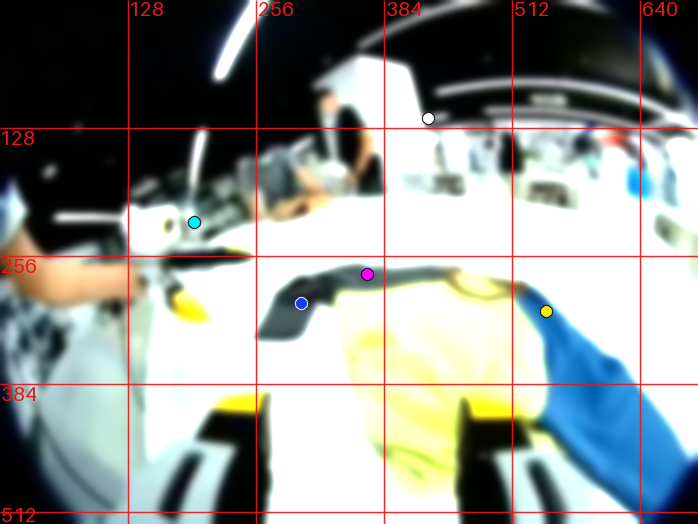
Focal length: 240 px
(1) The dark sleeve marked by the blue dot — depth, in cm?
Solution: approximately 37.1cm
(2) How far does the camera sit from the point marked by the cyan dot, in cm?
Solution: approximately 480.1cm
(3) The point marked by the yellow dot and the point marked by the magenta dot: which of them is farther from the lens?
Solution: the point marked by the magenta dot
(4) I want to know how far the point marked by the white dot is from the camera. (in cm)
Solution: approximately 486.5cm
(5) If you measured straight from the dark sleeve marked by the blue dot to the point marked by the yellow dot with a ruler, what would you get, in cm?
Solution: approximately 36.0cm
